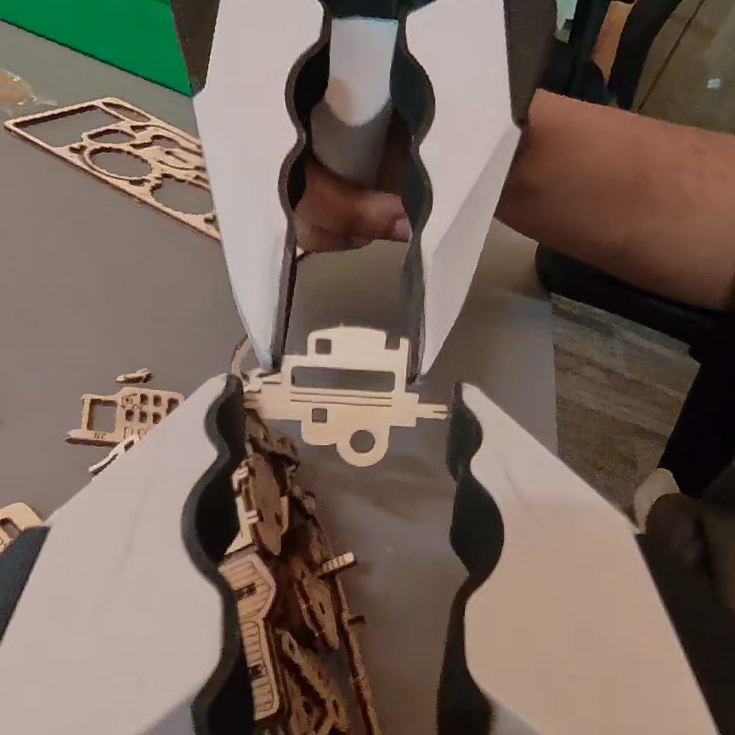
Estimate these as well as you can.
What's the camera's distance to the surface at <187, 3>, in inches? A rough figure will do.
Answer: About 7 inches
Estimate the distance between the camera and the surface at <659, 548>. Use inches. A rough figure will do.
Answer: About 3 inches
how far away is the surface at <54, 38> from the camera in this shot
Use inches. A rough figure will do.
Answer: About 19 inches
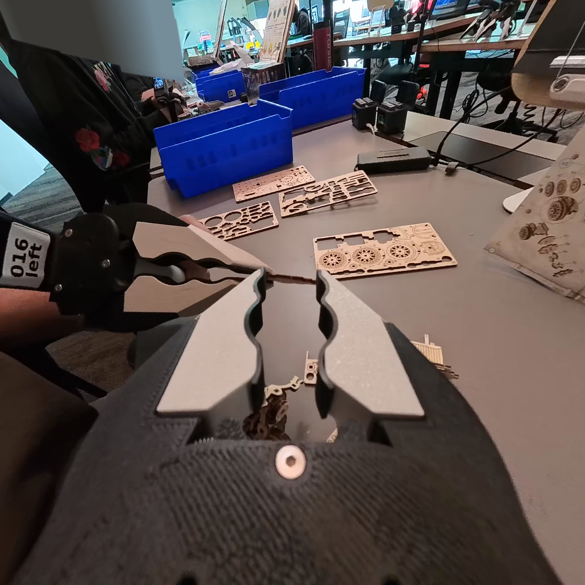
What's the camera's distance to the surface at <250, 36>, in inches? A rough figure will do.
Answer: About 187 inches
Estimate the distance between the camera and the surface at <438, 212>. Use inches. A rough figure will do.
Answer: About 14 inches
how far away is the surface at <174, 194> from the camera in this shot
Use inches. A rough figure will do.
Answer: About 22 inches
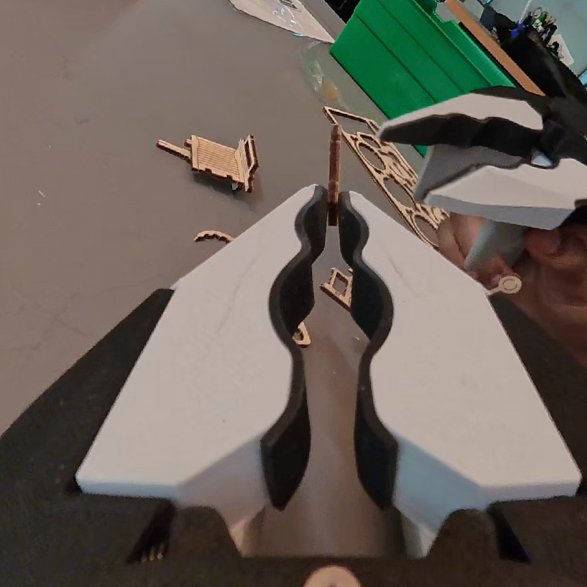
What's the camera's distance to the surface at <525, 398>, in inches? A rough figure will do.
Answer: About 3 inches
Estimate the distance between the camera and the surface at <388, 107>. Use inches. A rough figure will do.
Answer: About 21 inches
how far away is the surface at <51, 216> from the camera in this shot
Use inches. A rough figure will do.
Answer: About 8 inches
